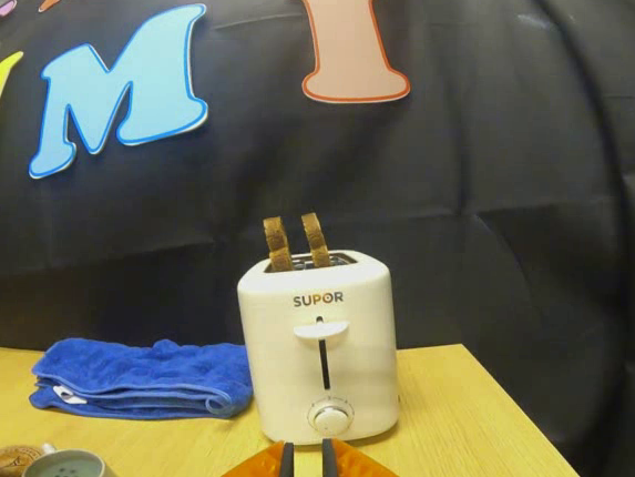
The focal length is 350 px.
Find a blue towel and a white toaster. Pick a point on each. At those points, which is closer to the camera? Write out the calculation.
Blue towel: at (102, 381), depth ~ 37.4 cm
White toaster: at (318, 311), depth ~ 24.7 cm
Comparison: 24.7 < 37.4
Closer to the camera: white toaster
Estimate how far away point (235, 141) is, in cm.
44.3
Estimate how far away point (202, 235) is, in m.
0.47
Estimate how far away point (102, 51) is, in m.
0.41
